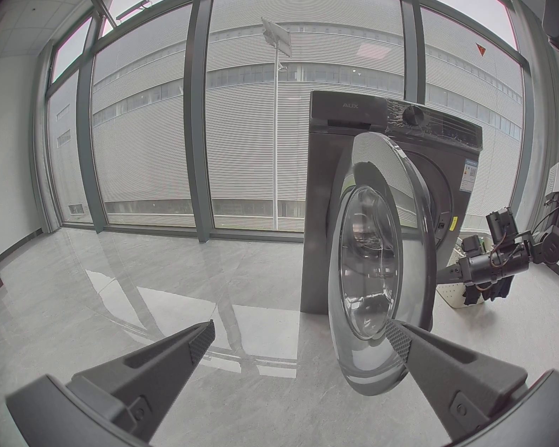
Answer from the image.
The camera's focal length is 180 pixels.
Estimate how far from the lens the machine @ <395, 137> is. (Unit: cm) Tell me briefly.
The range from the camera to the machine @ <395, 137> is 42.4 centimetres.
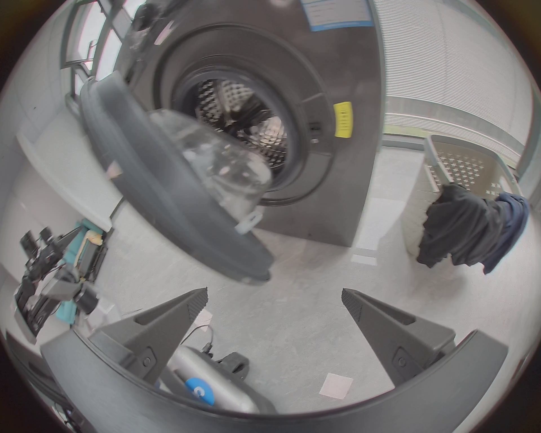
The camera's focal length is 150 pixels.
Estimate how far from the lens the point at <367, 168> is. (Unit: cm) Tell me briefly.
The range from the camera to the point at <367, 168> is 21.8 centimetres.
